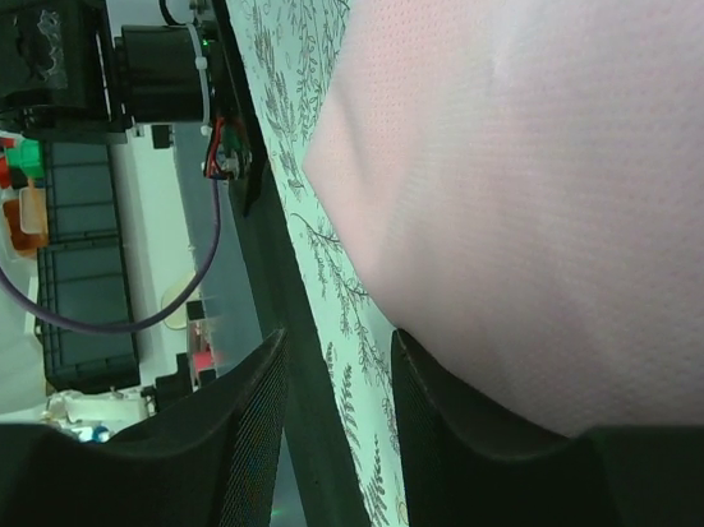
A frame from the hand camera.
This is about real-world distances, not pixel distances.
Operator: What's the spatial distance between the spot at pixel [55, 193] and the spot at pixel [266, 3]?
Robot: 2.55 m
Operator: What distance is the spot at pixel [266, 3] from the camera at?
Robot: 0.23 m
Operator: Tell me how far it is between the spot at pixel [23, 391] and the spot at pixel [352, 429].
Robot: 2.55 m
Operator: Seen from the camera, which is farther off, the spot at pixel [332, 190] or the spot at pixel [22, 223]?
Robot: The spot at pixel [22, 223]
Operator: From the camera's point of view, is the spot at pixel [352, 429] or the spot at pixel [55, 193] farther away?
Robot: The spot at pixel [55, 193]
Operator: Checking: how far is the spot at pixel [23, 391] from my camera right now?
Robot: 2.21 m
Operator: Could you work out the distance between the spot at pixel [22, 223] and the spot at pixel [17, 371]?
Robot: 0.68 m
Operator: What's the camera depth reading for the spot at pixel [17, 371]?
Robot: 2.24 m
